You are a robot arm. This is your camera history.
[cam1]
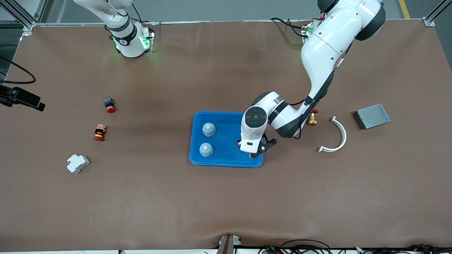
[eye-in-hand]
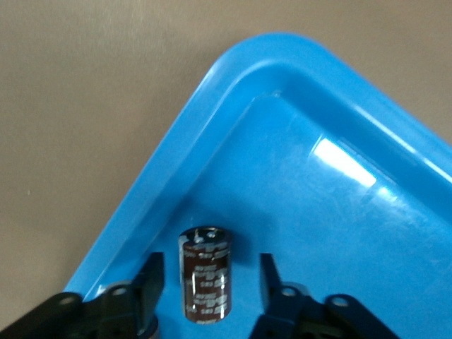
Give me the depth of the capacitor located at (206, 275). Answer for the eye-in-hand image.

The capacitor located at (206, 275) sits about 13.8 cm away.

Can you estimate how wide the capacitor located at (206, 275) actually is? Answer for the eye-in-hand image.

About 2.6 cm.

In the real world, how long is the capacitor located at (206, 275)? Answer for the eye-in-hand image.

Around 5.0 cm long.

